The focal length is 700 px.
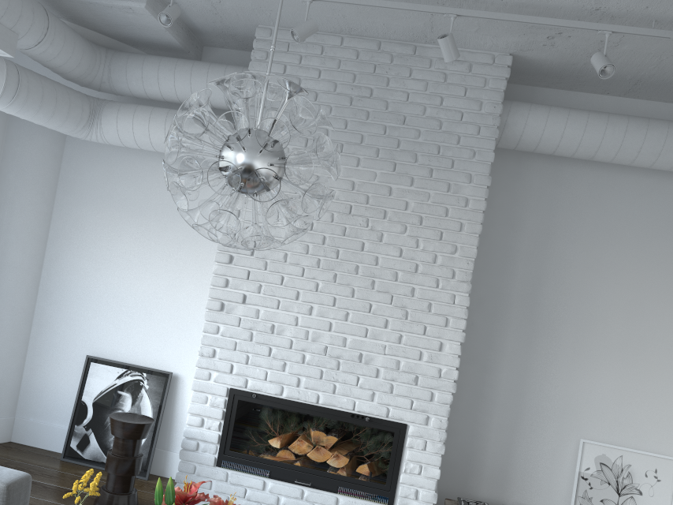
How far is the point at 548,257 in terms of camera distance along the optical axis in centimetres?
487

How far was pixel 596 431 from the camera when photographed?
475 centimetres

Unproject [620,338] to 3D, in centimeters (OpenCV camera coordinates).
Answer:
(192, 58, 478)

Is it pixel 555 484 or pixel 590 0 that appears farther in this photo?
pixel 555 484

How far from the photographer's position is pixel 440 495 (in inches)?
191

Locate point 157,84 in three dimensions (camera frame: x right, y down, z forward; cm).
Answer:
(-124, -116, 483)

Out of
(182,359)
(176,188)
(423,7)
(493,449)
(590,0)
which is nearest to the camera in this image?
(176,188)

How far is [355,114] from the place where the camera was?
14.8ft

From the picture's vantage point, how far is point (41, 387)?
5278mm

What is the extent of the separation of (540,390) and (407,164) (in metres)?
1.81

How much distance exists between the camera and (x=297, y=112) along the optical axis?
79.4 inches

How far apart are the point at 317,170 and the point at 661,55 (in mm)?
2113

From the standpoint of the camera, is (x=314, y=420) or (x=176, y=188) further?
(x=314, y=420)

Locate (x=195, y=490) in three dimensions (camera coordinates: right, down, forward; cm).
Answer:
(-44, 74, 216)

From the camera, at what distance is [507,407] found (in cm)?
484

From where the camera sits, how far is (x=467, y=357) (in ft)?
16.1

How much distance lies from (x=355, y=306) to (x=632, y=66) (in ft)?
7.29

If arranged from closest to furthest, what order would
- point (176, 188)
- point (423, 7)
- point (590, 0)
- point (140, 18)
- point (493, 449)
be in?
point (176, 188) < point (590, 0) < point (423, 7) < point (140, 18) < point (493, 449)

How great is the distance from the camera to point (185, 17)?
474cm

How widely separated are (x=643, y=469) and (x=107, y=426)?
3.74 m

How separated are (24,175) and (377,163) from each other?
2684mm

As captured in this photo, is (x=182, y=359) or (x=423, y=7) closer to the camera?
(x=423, y=7)

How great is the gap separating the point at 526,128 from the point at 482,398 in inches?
72.8
